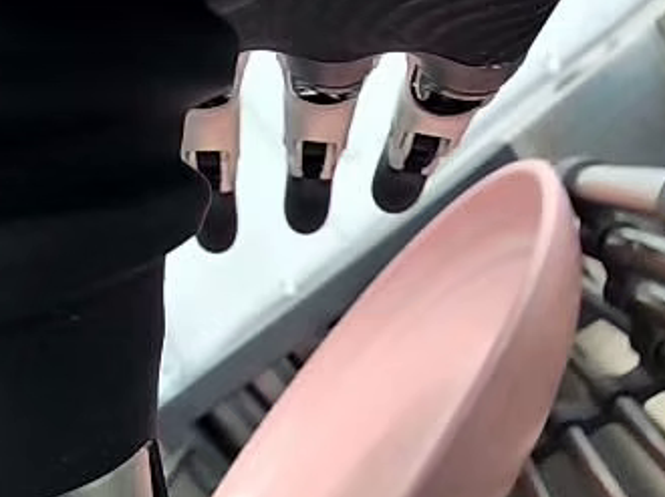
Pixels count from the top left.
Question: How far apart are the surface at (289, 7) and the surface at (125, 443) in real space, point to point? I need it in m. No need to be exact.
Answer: 0.06 m

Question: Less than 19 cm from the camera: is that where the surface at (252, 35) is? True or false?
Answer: True

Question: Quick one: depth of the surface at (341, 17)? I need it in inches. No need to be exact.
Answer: 4 in

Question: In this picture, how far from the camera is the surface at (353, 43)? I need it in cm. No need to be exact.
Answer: 10 cm

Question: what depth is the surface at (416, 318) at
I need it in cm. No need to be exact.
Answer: 24 cm

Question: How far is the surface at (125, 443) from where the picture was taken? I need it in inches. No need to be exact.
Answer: 2 in

